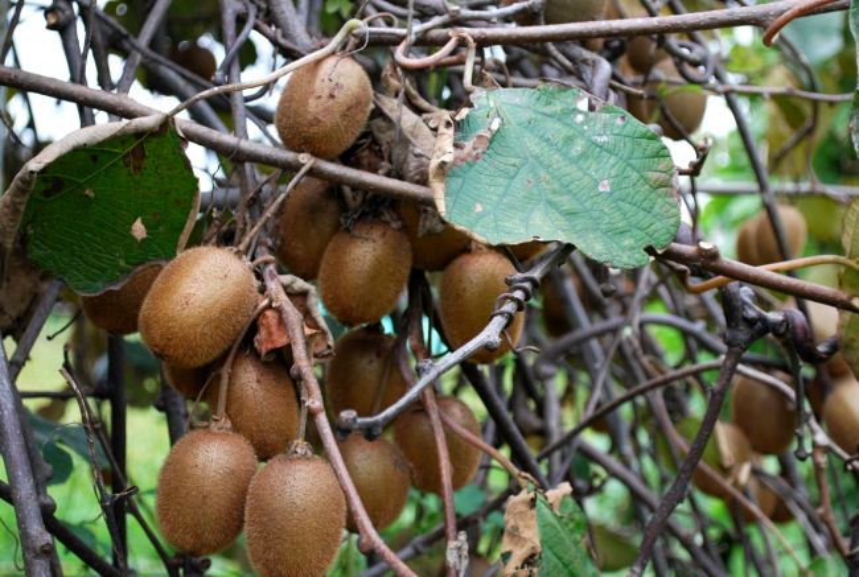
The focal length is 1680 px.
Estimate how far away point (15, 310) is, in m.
1.01
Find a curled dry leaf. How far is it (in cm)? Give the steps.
Pixel: (520, 532)
Edges: (516, 573), (523, 490)
Apparent size = sqrt((523 - 516)**2 + (573 - 490)**2) = 83 px
Actual size ~ 4.4 cm
Distance from the camera = focal length * actual size / apparent size = 1680 * 4.4 / 83 = 89.1 cm
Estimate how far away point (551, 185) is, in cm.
89.0
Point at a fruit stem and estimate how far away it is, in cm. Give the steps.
Pixel: (280, 71)
Edges: (167, 114), (365, 27)
Apparent size = sqrt((365 - 167)**2 + (114 - 27)**2) = 216 px
Actual size ~ 12.0 cm
Distance from the camera = focal length * actual size / apparent size = 1680 * 12.0 / 216 = 93.3 cm
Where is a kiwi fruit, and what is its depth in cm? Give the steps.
Pixel: (204, 490)
Edges: (185, 552), (222, 431)
Apparent size = sqrt((222 - 185)**2 + (552 - 431)**2) = 127 px
Actual size ~ 6.4 cm
Distance from the camera = focal length * actual size / apparent size = 1680 * 6.4 / 127 = 84.7 cm
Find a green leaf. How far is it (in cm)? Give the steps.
Pixel: (563, 174)
Edges: (460, 148), (677, 206)
Apparent size = sqrt((677 - 460)**2 + (206 - 148)**2) = 225 px
Actual size ~ 11.9 cm
Distance from the camera = focal length * actual size / apparent size = 1680 * 11.9 / 225 = 88.9 cm
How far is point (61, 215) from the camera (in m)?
0.92
